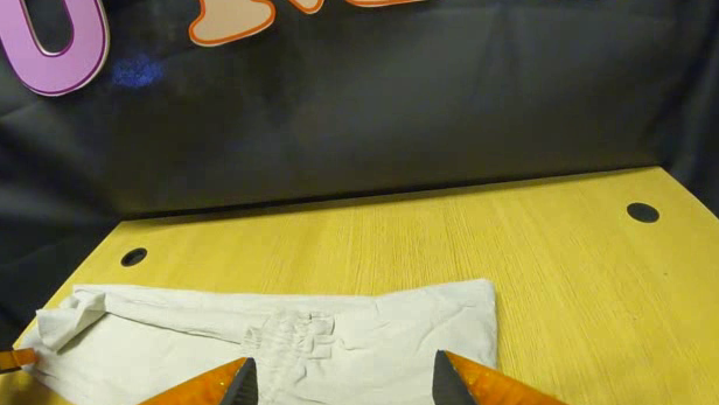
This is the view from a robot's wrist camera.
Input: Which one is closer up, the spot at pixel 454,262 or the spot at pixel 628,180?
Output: the spot at pixel 454,262
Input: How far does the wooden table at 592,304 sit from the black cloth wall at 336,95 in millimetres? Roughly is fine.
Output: about 441mm
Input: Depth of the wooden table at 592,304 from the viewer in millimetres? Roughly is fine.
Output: about 359mm
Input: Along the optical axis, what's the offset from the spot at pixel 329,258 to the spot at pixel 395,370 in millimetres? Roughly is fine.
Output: about -177mm
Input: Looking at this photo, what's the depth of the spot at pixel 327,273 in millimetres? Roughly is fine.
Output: about 473mm
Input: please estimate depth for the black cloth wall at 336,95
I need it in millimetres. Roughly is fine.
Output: about 486mm
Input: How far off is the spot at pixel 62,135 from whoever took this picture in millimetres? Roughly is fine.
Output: about 494mm
